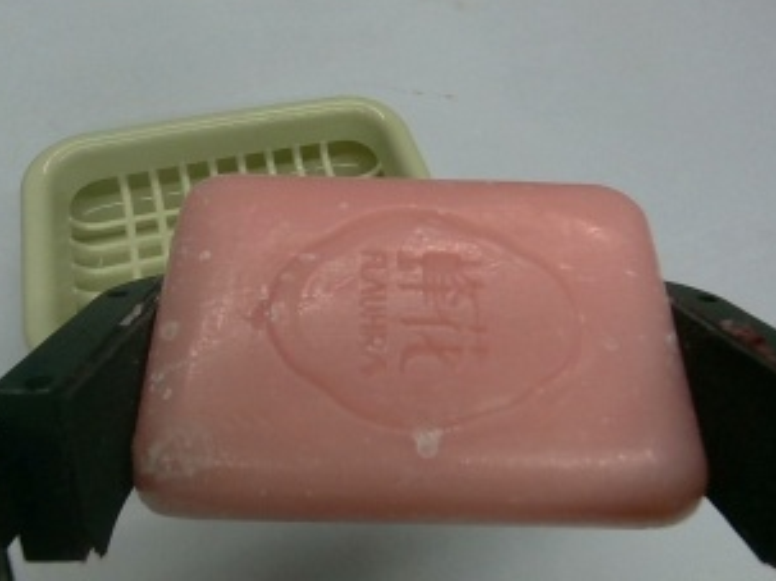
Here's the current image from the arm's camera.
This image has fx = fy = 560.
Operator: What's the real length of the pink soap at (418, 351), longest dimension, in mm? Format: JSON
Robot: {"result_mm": 73}
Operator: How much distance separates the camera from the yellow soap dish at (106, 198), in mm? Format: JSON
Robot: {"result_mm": 182}
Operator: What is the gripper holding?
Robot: A pink bar of soap.
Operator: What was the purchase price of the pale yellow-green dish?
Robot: The photo cannot show its price.
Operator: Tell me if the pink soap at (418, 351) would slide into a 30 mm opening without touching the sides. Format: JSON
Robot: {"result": false}
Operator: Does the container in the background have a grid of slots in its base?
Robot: Yes, it does.
